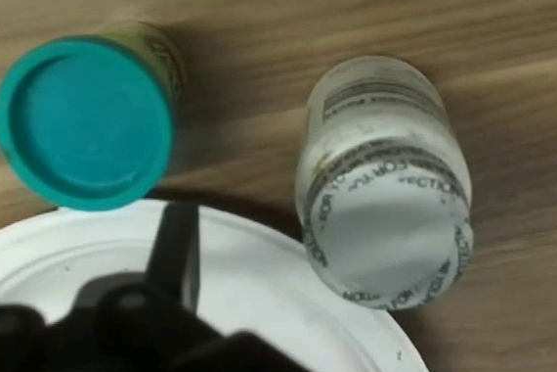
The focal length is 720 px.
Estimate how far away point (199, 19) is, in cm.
23.8
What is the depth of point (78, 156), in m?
0.206
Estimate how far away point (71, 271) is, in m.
0.275
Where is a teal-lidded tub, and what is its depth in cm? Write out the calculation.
Position in the image: (88, 125)
Opposite edges: (76, 35), (110, 209)
Apparent size = √((110 − 76)² + (209 − 35)²) = 177 px
True size ≈ 5.0 cm
Distance = focal length × true size / apparent size = 720 × 5.0 / 177 = 20.3 cm
